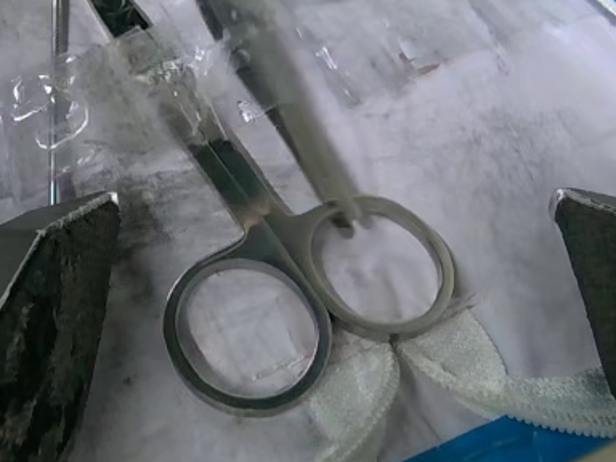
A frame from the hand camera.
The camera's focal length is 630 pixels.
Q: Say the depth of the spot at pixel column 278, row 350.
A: 9.5 cm or so.
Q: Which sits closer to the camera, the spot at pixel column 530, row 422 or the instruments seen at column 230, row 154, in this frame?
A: The spot at pixel column 530, row 422 sits closer.
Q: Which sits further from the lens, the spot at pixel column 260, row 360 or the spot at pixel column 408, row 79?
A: It's the spot at pixel column 408, row 79.
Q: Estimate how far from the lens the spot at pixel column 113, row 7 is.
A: Its depth is about 13.5 cm.
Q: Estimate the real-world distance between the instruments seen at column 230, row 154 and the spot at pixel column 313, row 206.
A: Roughly 1.8 cm in a straight line.
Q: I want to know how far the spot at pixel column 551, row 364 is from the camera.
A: About 9.5 cm from the camera.
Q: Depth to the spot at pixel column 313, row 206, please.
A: Estimated at 11.0 cm.
